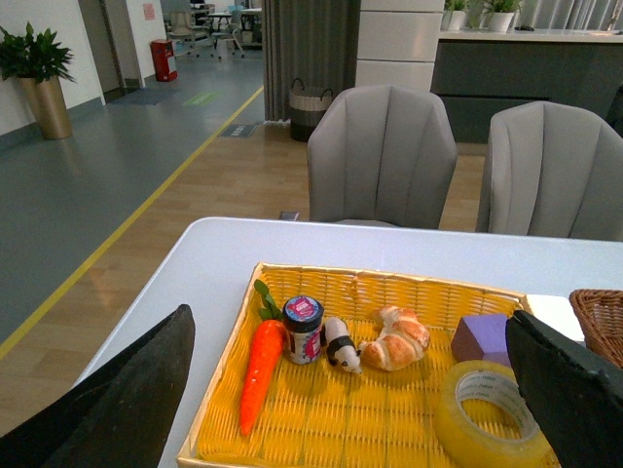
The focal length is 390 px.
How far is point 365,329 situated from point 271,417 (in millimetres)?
183

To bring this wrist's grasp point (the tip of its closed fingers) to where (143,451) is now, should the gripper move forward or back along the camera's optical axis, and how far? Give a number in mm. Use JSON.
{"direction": "back", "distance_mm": 24}

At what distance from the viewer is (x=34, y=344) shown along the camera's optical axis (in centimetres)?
145.2

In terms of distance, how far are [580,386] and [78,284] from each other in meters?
2.02

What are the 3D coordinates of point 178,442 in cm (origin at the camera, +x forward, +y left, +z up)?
(41.3, 14.2, -21.8)

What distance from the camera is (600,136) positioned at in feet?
3.18

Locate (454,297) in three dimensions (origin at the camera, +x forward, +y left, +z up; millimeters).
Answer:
(548, -203, -83)

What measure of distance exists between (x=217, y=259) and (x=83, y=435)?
676 mm

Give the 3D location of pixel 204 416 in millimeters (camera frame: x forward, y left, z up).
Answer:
(365, 100, -168)

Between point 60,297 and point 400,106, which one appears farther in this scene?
point 60,297

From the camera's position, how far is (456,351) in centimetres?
50.3

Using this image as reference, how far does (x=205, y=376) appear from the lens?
488mm

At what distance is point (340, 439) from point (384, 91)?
0.87 meters

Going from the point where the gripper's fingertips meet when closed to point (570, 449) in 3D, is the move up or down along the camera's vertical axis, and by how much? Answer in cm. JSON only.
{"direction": "down", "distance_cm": 2.1}

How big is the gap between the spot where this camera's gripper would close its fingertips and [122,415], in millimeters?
55

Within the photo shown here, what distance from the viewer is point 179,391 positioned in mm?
92

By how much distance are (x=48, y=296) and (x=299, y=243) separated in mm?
1452

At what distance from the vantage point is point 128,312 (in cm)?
59.8

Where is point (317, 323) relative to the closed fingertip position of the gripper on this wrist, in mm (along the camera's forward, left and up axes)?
(357, 0, -78)

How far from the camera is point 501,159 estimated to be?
0.96m

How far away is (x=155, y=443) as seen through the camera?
0.08 metres

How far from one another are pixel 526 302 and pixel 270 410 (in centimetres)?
36.7

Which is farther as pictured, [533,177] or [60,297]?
[60,297]

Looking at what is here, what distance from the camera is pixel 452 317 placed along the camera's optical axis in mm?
552

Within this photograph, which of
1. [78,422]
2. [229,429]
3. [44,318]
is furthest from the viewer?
[44,318]

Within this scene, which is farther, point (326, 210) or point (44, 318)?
point (44, 318)

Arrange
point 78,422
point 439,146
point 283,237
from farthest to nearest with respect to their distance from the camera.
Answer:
point 439,146 > point 283,237 > point 78,422
